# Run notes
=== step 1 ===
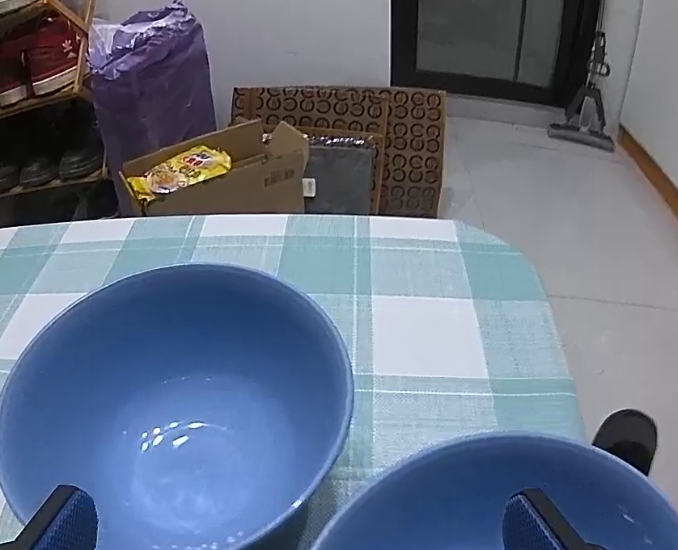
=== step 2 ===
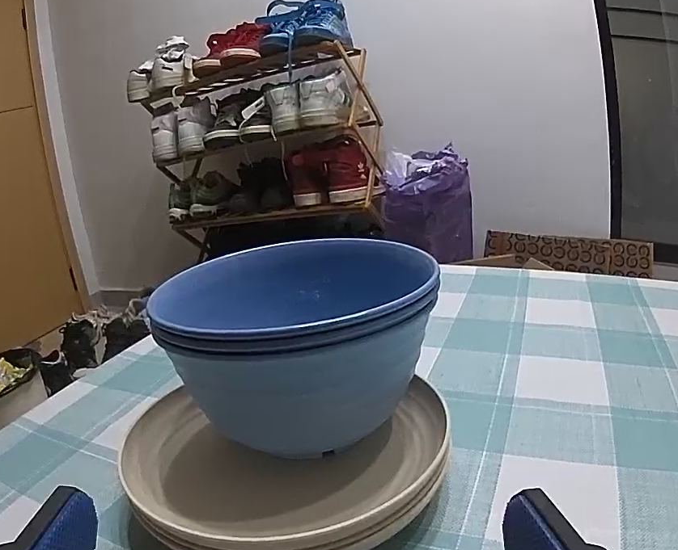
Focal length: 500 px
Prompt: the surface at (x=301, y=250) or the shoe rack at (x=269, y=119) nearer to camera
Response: The surface at (x=301, y=250).

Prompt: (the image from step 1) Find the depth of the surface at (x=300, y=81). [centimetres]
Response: 112 cm.

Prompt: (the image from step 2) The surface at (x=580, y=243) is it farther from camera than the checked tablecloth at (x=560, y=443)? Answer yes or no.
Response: Yes.

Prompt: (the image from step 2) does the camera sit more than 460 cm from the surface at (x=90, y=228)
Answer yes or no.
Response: No.

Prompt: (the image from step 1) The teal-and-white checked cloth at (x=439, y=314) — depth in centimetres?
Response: 36 cm.

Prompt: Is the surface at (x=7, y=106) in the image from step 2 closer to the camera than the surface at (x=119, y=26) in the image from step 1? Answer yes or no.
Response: No.

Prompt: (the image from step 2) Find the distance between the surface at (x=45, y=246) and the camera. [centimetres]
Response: 196 cm.

